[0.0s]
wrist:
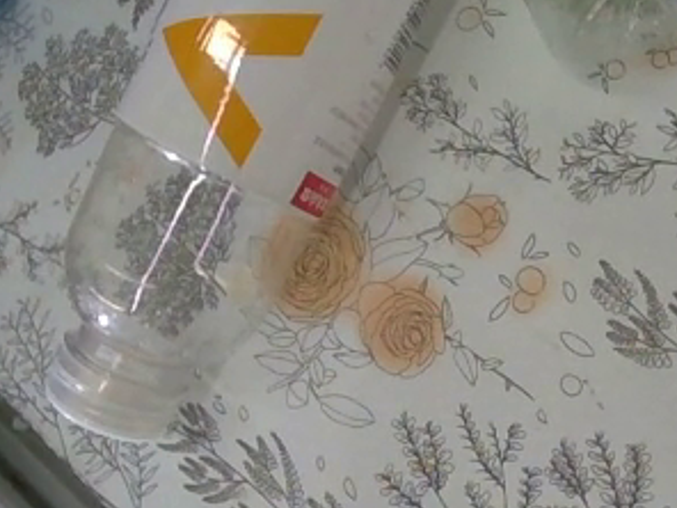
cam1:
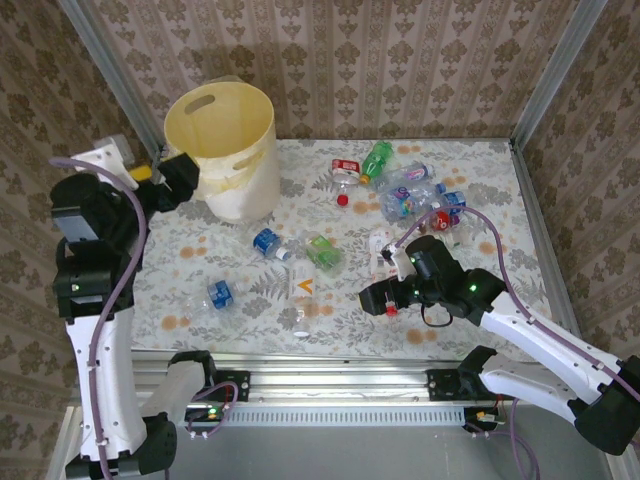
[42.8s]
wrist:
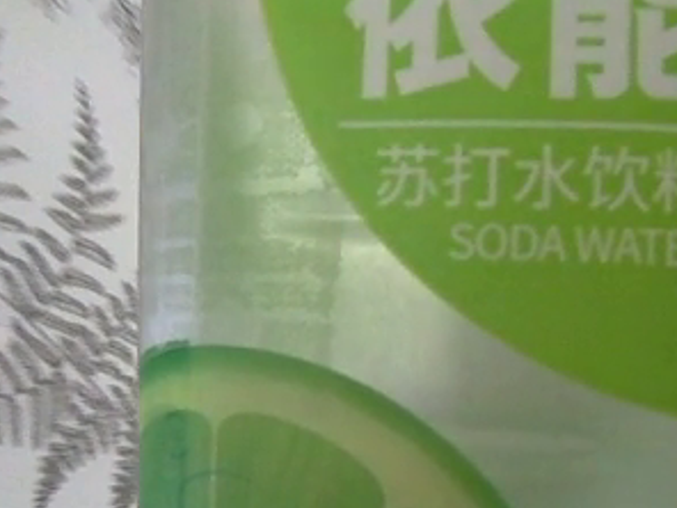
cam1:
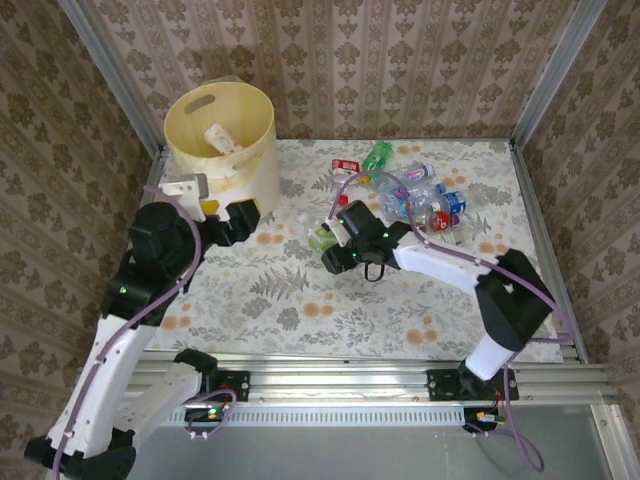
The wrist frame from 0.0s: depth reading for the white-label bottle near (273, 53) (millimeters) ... 240
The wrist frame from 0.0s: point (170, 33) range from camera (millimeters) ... 250
